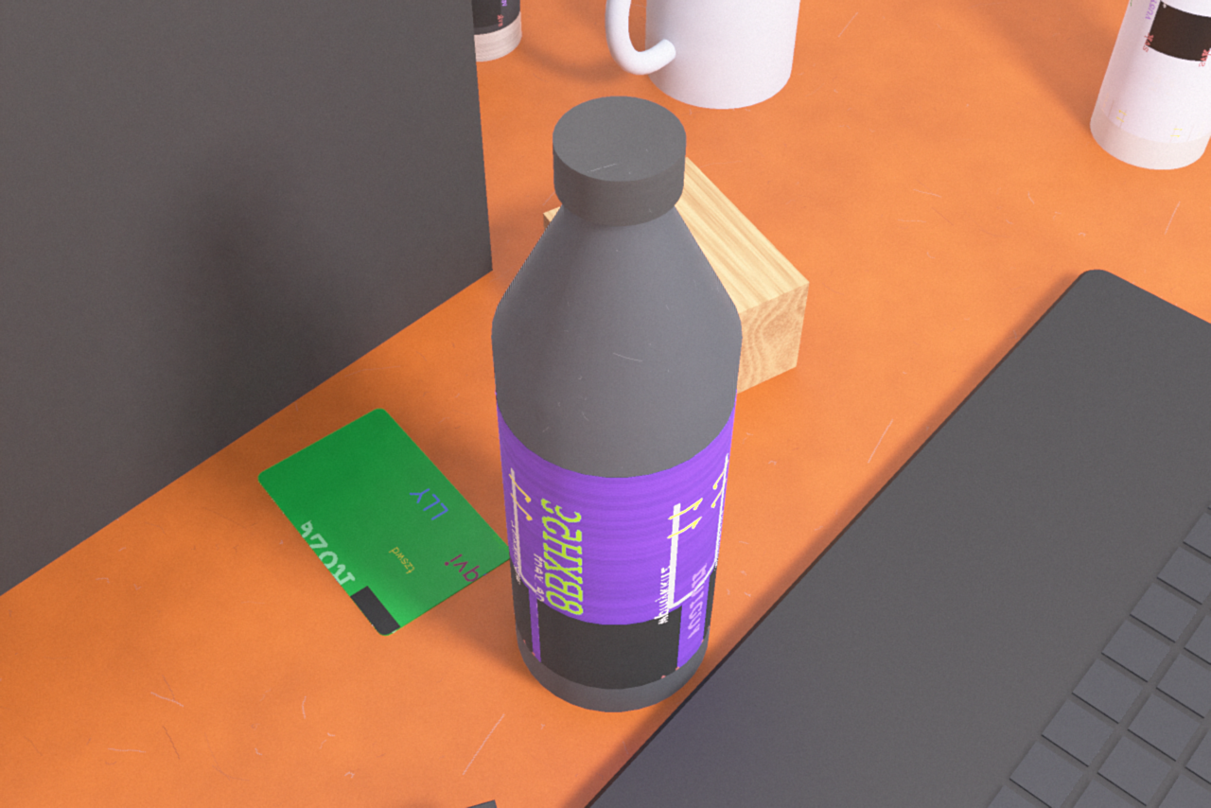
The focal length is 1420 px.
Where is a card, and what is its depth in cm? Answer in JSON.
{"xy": [383, 520], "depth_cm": 49.9}
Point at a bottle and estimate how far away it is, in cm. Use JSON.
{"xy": [615, 417], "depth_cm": 34.3}
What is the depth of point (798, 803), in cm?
41.9
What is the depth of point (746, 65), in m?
0.64
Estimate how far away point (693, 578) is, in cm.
41.1
